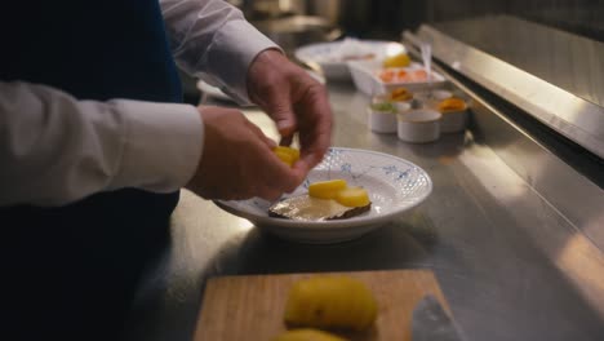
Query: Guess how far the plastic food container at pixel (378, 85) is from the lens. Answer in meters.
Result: 1.639 m
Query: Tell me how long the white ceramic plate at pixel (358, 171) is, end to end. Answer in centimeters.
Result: 23.7 cm
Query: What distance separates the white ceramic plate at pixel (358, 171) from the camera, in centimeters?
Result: 120.2 cm
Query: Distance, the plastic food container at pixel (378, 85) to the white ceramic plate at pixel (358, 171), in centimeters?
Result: 46.2 cm
